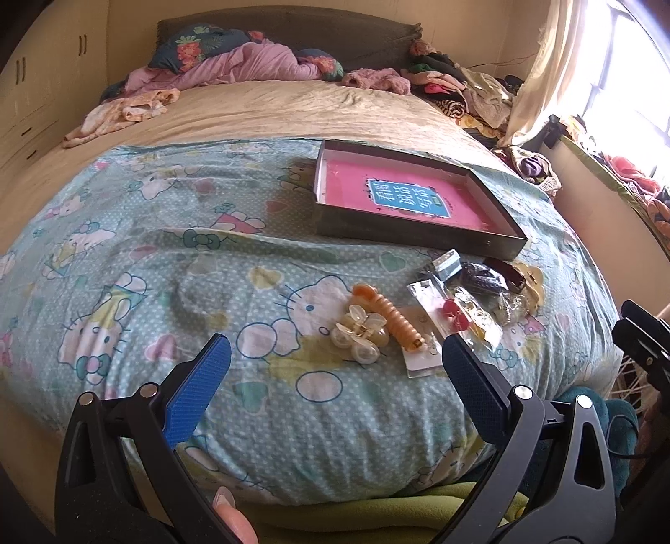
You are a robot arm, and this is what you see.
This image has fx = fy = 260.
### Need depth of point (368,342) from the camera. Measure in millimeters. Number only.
195

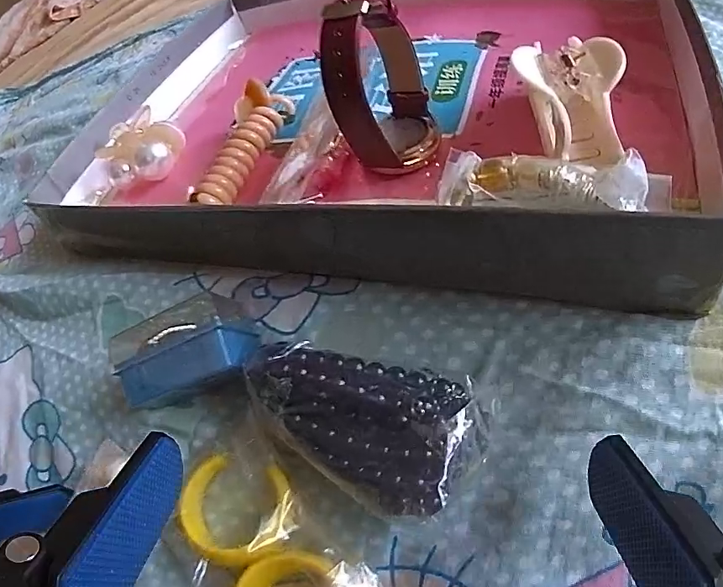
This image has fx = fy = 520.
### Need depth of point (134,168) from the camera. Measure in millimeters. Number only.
246

